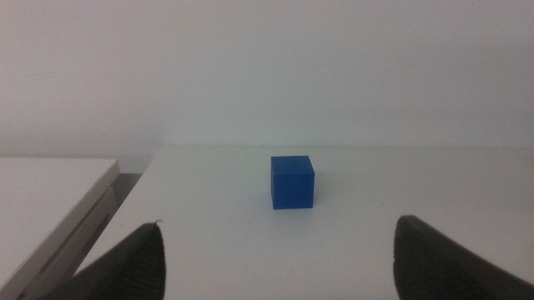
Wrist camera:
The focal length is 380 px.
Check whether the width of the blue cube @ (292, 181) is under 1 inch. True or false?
false
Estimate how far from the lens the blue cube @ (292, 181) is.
17.5 inches
